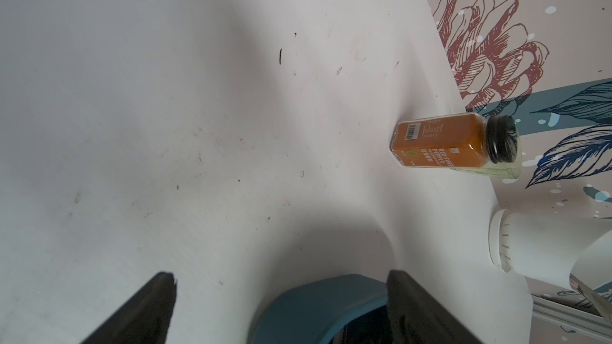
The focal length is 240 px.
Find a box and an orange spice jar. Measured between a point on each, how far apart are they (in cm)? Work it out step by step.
Box: at (300, 310), depth ≈ 16.1 cm
Orange spice jar: at (456, 142), depth ≈ 24.1 cm
Gap in the image plane ≈ 19.3 cm
Depth gap = 24.1 − 16.1 = 8.0 cm
Straight-line distance = √(gap in the image plane² + depth gap²) = √(19.3² + 8.0²) = 20.9 cm
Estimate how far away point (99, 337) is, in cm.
6.3
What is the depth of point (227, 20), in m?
0.18
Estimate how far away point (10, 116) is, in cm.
11.4
